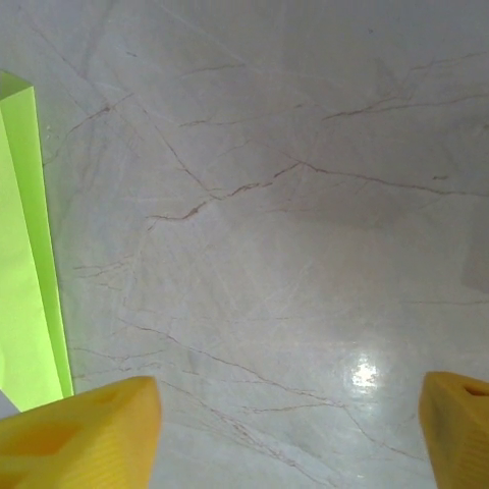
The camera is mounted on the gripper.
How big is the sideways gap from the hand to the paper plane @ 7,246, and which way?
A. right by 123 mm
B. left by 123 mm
B
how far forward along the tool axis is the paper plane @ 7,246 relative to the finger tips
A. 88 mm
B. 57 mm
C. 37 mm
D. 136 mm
A
